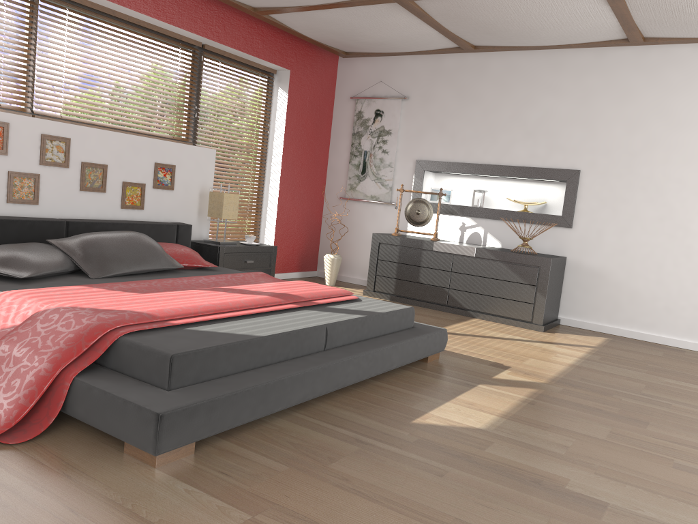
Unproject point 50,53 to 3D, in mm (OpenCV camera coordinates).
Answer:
(-2081, -1450, 4209)

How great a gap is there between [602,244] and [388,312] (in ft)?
9.00

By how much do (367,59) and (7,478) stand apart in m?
5.57

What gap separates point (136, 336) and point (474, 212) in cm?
413

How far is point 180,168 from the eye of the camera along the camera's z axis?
488 centimetres

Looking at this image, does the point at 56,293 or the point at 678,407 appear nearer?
the point at 56,293

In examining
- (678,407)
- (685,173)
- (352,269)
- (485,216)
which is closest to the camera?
(678,407)

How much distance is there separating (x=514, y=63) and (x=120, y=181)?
3616mm

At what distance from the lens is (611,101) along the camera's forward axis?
5133 mm

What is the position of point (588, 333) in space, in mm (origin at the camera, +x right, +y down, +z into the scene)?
(2024, 602, 5108)

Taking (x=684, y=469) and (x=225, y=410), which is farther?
(x=684, y=469)

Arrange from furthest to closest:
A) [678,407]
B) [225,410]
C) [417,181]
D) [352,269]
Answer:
[352,269]
[417,181]
[678,407]
[225,410]

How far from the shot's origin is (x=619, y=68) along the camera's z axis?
5091mm

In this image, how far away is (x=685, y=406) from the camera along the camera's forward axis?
10.6 ft

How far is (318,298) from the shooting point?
3.35m

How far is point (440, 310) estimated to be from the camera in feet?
17.7

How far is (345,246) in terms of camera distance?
261 inches

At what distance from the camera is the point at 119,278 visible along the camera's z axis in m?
3.47

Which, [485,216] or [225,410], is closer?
[225,410]

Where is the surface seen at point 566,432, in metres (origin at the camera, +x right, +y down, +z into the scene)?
(0.94, 0.74, 2.62)

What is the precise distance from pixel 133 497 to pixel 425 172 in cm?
488

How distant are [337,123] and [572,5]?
306cm

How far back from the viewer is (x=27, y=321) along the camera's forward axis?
7.78ft
